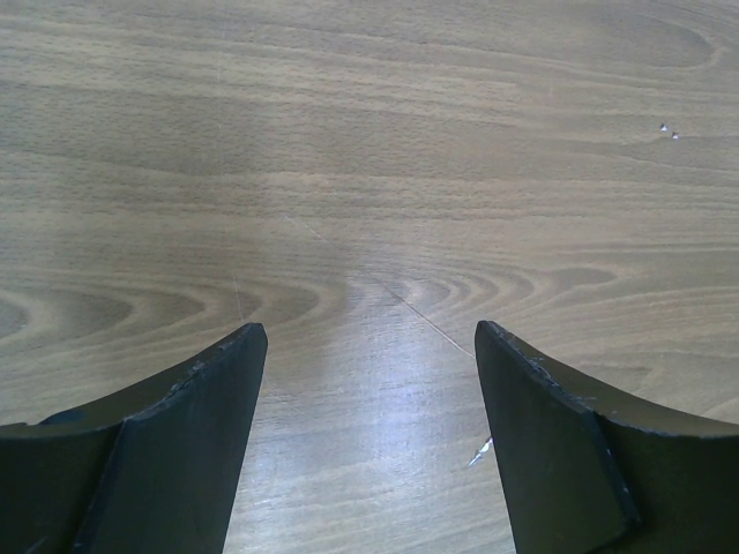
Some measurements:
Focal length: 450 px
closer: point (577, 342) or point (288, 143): point (288, 143)
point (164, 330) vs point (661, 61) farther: point (661, 61)
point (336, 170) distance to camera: 0.208 m
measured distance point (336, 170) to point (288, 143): 0.025 m
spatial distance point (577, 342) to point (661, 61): 0.180 m
